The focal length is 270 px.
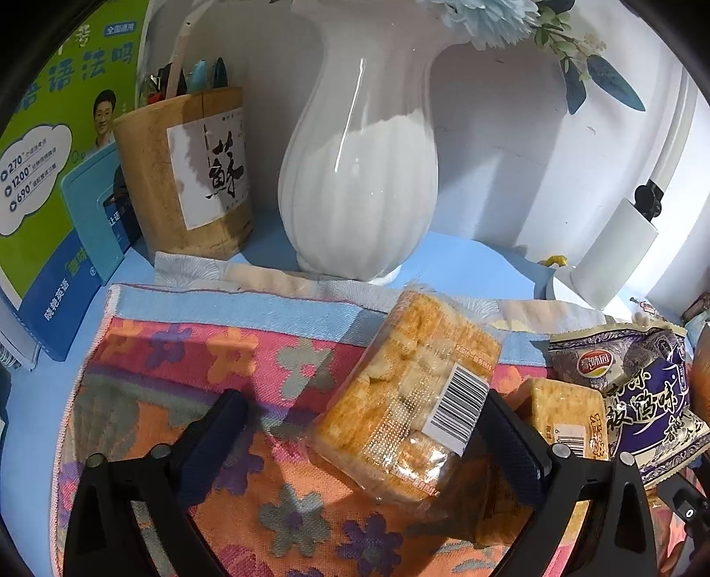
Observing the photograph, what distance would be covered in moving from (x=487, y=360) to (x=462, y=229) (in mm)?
177

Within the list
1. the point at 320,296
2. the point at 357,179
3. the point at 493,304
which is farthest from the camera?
the point at 493,304

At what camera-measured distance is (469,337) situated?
3.94 inches

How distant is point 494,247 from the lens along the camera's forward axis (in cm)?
24.1

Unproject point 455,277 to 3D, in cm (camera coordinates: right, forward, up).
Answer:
(7.5, 19.8, 2.7)

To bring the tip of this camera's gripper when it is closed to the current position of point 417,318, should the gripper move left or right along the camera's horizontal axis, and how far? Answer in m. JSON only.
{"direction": "right", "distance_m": 0.023}

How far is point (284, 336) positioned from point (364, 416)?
62mm

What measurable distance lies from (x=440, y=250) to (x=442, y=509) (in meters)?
0.193

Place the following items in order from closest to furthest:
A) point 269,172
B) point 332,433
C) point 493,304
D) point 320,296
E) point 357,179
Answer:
1. point 332,433
2. point 357,179
3. point 320,296
4. point 493,304
5. point 269,172

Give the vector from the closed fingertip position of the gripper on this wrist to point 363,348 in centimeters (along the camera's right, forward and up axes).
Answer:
(0.3, -0.2, 1.8)

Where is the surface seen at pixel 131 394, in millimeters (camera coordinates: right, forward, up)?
(-112, 97, -41)

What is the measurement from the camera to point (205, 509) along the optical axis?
0.250ft

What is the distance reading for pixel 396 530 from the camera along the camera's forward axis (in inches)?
3.29

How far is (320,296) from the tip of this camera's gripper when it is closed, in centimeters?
5.1

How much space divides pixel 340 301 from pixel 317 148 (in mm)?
78

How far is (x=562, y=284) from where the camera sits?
19.3cm

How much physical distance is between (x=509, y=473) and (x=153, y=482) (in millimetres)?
109

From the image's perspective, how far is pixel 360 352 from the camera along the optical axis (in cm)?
12.7

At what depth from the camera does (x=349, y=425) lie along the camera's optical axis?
0.268 ft

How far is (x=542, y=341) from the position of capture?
0.141 metres

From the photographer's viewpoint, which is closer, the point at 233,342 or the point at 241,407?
the point at 241,407

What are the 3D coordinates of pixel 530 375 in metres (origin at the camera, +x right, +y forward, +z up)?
(0.098, 0.129, -0.036)

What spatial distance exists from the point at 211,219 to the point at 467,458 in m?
0.198

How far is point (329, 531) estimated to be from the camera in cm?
8.1

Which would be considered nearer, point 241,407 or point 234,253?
point 241,407

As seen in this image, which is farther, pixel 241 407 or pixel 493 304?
pixel 493 304

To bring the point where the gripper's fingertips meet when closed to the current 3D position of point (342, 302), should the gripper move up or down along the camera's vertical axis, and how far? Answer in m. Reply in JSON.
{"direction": "up", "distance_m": 0.040}
